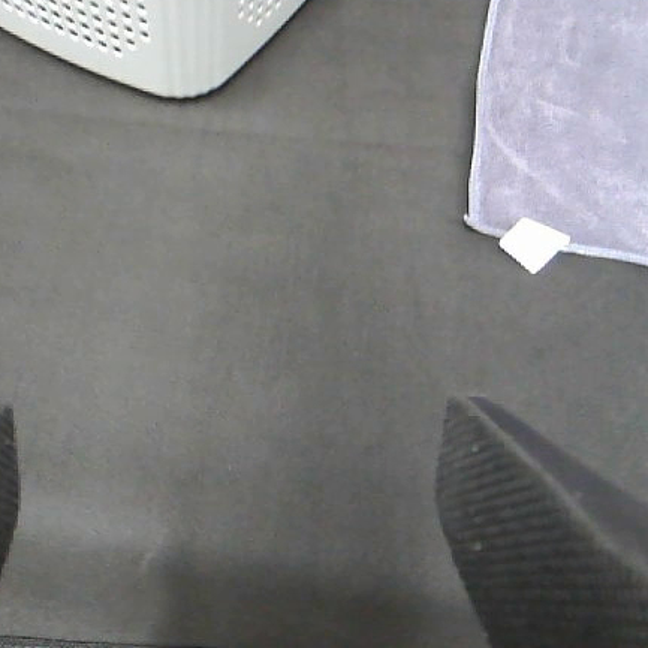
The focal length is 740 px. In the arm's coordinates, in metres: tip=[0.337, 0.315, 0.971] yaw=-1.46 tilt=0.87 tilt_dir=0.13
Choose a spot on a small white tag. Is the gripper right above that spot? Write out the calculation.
Small white tag: pixel (533, 243)
Where the gripper would land: (222, 588)
Gap right in the picture ~ 0.176 m
Gap up in the picture ~ 0.182 m
Picture right, in the arm's axes = (cos(yaw), sin(yaw)) = (cos(-1.46), sin(-1.46)) = (0.111, -0.994)
Picture up, in the arm's axes = (-sin(yaw), cos(yaw)) = (0.994, 0.111)
Move = gap right * picture right + gap up * picture up = 0.176 * (0.111, -0.994) + 0.182 * (0.994, 0.111) = (0.200, -0.155) m
Target = tip + move = (0.337, 0.315) + (0.200, -0.155) = (0.537, 0.160) m
Length of the move = sqrt(0.200**2 + (-0.155)**2) = 0.253 m
Lined up (within 0.02 m)? 0.253 >= 0.02, so no
